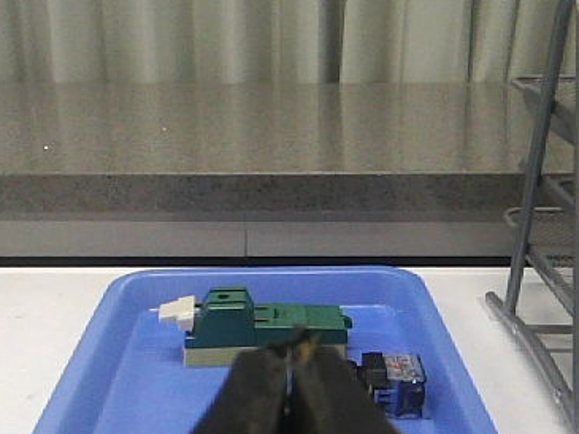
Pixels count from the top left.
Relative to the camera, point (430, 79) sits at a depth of four feet.
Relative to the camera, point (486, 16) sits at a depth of four feet.
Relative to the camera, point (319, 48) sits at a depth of four feet.
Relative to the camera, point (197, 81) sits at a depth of four feet.
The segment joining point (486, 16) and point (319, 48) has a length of one foot.
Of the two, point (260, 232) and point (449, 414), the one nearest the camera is point (449, 414).
